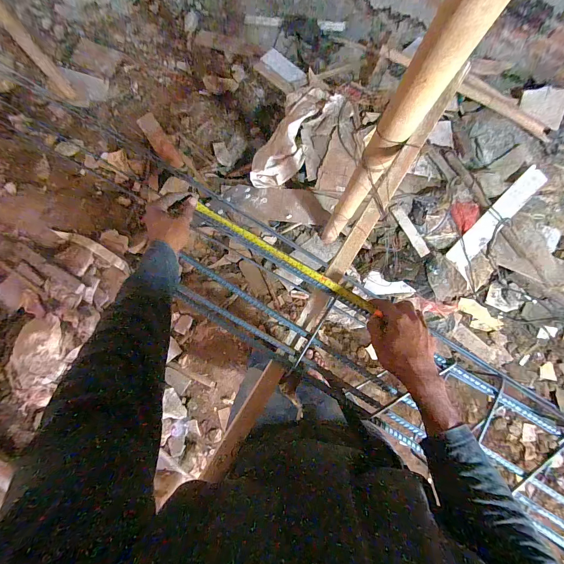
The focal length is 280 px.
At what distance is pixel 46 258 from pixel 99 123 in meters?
0.779

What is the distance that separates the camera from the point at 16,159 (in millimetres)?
1485

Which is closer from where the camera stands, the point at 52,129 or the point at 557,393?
the point at 557,393

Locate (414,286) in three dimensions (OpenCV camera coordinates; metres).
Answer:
(0.598, 0.021, 1.280)

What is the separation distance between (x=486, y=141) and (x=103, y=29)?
2.111 metres

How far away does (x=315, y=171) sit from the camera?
1.348 meters

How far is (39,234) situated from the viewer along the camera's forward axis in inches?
56.54

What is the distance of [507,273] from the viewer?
1.339 metres

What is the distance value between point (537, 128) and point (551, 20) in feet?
1.430

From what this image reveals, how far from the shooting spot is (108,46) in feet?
5.143

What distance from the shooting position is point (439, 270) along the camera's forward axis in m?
1.279

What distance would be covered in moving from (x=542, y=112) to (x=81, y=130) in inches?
93.97

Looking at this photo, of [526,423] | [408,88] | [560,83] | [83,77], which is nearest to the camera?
[408,88]

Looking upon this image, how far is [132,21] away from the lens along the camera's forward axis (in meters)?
1.611

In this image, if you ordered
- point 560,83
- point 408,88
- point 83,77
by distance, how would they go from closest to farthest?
point 408,88 → point 560,83 → point 83,77

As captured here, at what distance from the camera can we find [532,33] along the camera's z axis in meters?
1.289

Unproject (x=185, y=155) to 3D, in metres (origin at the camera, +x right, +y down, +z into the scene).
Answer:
(-0.520, -0.682, 1.520)

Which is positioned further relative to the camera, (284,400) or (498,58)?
(498,58)

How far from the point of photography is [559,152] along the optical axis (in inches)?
57.12

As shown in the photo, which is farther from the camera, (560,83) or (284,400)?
(560,83)

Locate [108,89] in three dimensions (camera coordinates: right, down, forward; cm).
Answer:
(-96.5, -106.5, 156.8)

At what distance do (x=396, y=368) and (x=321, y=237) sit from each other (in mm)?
1062

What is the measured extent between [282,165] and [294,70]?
0.475m
